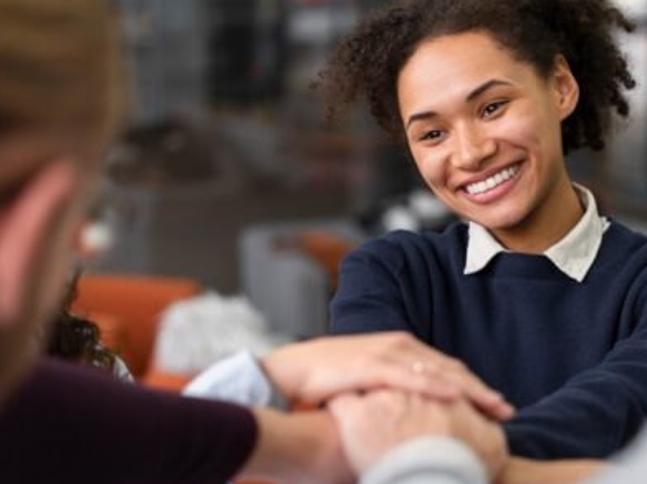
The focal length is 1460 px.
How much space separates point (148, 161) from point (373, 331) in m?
6.12

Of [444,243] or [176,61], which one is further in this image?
[176,61]

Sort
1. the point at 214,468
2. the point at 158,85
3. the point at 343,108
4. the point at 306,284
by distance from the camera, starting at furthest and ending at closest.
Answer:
the point at 158,85
the point at 306,284
the point at 343,108
the point at 214,468

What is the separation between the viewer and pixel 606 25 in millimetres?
2052

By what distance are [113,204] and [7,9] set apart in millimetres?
6847

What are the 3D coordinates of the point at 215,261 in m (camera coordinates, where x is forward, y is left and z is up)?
(8.00, 0.58, -0.11)

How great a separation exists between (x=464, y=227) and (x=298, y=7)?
589 cm

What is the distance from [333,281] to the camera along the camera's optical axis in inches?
247

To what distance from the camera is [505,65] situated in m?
1.87

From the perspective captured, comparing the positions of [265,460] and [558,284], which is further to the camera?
[558,284]

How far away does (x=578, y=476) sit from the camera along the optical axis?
3.53 ft

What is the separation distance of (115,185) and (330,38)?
4.44 feet

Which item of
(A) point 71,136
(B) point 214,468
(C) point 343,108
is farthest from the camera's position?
(C) point 343,108

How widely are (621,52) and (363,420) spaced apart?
1.18 meters

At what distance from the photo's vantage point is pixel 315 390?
1191mm

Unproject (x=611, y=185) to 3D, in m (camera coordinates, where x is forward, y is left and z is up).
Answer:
(8.16, -1.62, 0.32)

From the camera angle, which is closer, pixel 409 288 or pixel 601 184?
pixel 409 288

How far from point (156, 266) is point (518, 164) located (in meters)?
6.16

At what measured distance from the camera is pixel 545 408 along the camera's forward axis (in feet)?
4.07

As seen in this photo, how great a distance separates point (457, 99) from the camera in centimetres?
185

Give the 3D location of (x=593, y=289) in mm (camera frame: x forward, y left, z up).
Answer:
(1752, -326, -58)

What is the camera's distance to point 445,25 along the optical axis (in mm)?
1905

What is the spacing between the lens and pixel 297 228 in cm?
736
